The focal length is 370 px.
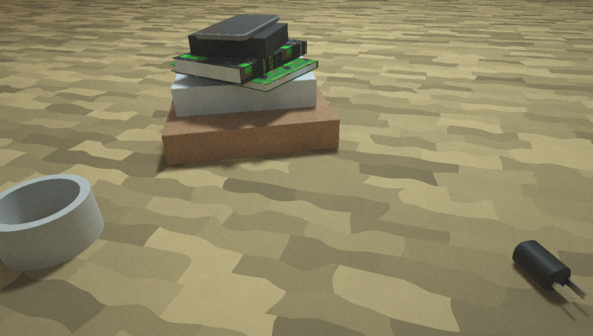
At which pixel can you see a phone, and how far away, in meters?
[238,27], 0.522 meters

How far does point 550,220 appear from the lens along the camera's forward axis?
15.54 inches

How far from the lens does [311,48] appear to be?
3.457ft

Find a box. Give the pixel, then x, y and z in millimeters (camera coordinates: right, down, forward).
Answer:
(243, 48), at (-74, -165, 514)

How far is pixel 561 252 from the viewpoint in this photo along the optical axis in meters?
0.35

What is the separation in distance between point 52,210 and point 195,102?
0.732ft

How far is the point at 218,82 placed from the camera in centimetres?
53.6

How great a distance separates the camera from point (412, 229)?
38.7 centimetres

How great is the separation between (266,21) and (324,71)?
0.32 m

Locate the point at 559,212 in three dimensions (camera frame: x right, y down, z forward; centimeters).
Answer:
(28.8, 4.9, 40.6)

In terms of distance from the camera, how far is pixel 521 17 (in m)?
1.40

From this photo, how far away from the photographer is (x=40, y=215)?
0.41m

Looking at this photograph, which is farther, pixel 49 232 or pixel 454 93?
pixel 454 93

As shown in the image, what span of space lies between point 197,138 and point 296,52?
0.21 meters

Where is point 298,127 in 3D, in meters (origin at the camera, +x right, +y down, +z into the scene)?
(0.002, -0.056, 0.516)

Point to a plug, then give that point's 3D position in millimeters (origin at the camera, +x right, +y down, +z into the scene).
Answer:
(545, 269), at (208, 84, 309)

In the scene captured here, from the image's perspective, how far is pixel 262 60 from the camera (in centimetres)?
51.4

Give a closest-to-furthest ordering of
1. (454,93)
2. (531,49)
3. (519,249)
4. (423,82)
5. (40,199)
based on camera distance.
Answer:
(519,249) < (40,199) < (454,93) < (423,82) < (531,49)

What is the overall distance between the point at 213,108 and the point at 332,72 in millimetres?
401

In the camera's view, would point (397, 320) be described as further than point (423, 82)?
No
